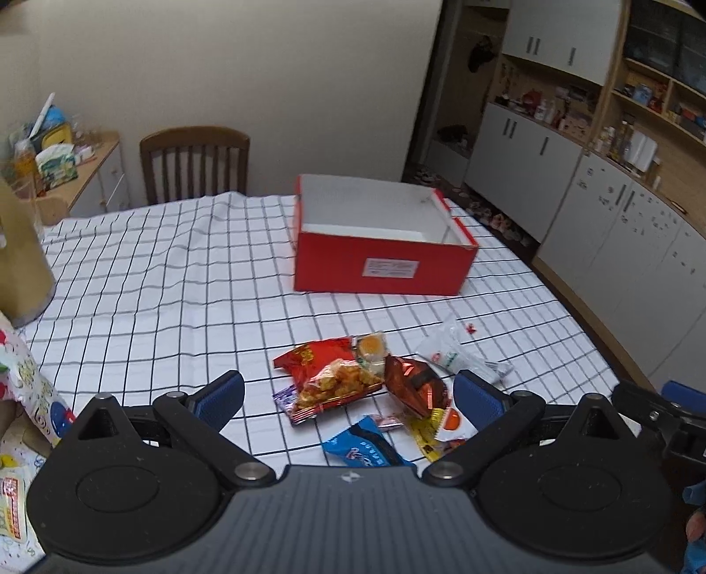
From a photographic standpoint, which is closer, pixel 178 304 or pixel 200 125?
pixel 178 304

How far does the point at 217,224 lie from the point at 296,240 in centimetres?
25.6

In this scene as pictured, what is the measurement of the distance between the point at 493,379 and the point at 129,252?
0.619m

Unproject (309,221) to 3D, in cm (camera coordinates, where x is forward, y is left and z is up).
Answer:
(64.0, 7.8, 14.3)

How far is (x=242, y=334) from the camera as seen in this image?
0.419 meters

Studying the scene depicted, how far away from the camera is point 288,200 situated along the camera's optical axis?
712mm

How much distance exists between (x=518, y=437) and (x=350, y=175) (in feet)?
4.950

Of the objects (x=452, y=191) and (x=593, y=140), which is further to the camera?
(x=452, y=191)

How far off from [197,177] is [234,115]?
284mm

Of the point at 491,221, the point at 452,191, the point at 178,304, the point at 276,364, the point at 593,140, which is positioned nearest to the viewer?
the point at 276,364

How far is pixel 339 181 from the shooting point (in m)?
0.594

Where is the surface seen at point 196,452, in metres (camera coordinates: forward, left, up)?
(0.066, 0.036, -0.037)

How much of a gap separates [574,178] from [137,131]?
2400 millimetres

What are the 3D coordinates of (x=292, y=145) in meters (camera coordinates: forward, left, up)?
(1.259, 0.234, 0.619)

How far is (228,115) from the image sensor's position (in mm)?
1068

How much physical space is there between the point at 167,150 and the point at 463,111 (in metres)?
2.857

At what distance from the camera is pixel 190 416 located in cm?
7.9

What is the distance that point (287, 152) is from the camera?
1275 mm

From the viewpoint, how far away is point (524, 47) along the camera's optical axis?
1.683 meters

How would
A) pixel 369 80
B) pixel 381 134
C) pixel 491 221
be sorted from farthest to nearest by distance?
pixel 491 221 → pixel 381 134 → pixel 369 80

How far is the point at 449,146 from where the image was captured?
2789mm

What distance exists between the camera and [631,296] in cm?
143.5

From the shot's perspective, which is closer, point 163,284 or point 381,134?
point 163,284
